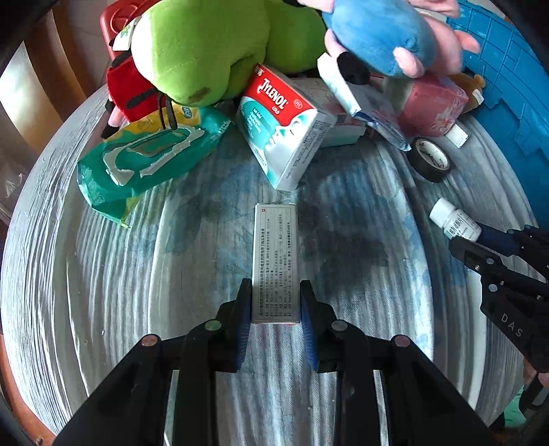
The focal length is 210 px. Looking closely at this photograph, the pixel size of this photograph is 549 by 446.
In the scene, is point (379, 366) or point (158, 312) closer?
point (379, 366)

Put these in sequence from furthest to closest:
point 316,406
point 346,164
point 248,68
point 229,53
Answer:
point 346,164 → point 248,68 → point 229,53 → point 316,406

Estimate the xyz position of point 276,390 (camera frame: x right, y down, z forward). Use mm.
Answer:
(2, 126, 133)

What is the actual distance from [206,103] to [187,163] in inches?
2.63

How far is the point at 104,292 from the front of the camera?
16.2cm

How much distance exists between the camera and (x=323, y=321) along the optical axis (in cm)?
8.5

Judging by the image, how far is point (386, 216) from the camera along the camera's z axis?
7.76 inches

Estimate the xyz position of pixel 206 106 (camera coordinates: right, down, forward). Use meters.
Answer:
(-0.071, -0.132, 0.185)

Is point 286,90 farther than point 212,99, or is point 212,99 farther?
point 212,99

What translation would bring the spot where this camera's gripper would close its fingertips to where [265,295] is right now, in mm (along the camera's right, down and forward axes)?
(-4, -1, -20)

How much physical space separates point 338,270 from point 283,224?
0.080 meters

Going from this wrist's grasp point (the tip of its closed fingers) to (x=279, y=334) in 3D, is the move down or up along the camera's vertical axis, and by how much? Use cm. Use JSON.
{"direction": "down", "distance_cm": 4.6}

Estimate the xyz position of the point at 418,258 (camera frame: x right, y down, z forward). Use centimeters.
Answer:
(14.4, 2.6, 17.4)

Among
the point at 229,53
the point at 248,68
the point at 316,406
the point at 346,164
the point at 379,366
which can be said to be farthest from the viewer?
the point at 346,164

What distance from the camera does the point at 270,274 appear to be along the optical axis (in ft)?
0.376

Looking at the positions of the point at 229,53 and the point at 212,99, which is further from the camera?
the point at 212,99

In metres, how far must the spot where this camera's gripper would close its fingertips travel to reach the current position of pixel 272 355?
0.065

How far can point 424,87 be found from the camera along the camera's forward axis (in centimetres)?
16.2

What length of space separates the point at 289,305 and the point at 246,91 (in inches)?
8.49

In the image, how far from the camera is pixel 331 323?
8.2cm

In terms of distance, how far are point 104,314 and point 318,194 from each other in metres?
0.257

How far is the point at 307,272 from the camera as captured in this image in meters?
0.175

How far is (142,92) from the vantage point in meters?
0.193

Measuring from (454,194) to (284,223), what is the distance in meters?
0.266

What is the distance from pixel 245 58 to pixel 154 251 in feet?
0.724

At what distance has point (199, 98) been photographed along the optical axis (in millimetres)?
169

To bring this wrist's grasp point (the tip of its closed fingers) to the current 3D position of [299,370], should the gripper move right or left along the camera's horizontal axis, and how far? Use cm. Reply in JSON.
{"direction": "right", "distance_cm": 2.1}
